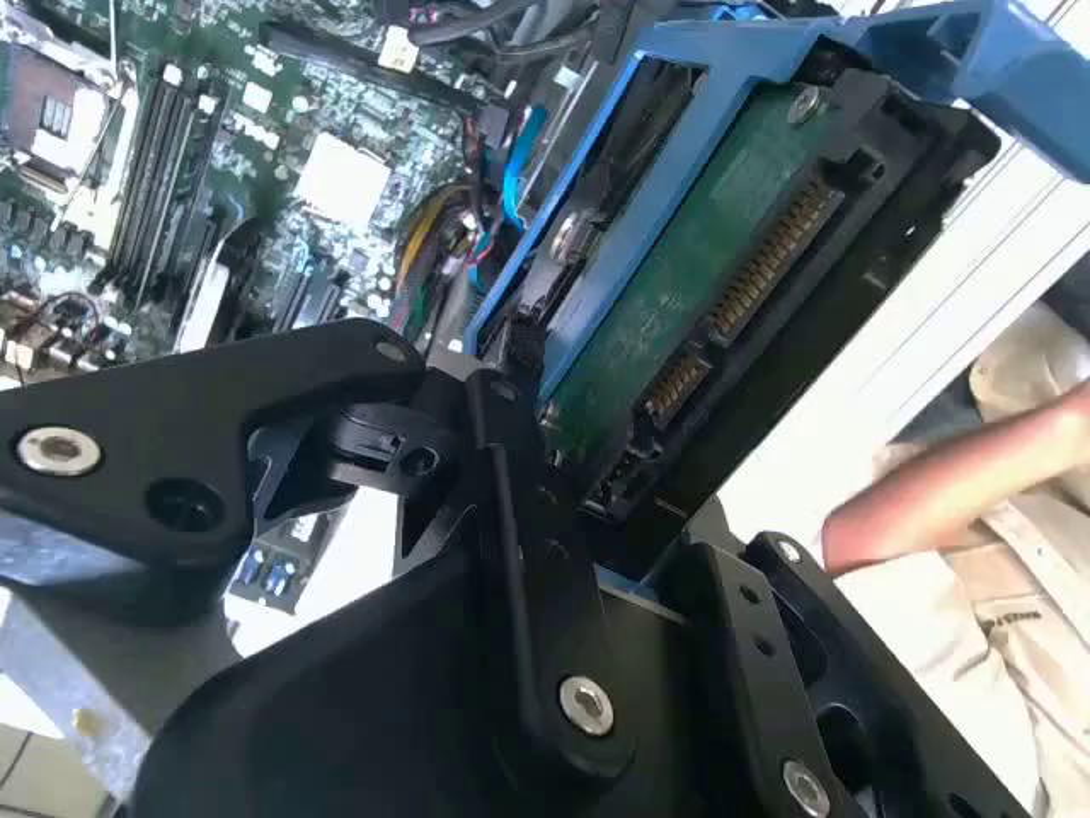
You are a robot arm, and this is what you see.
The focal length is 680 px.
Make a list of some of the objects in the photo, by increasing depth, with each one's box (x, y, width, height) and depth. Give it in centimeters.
1. blue cable: [502, 106, 46, 124]; 31.5 cm
2. green computer motherboard: [0, 0, 463, 360]; 38.3 cm

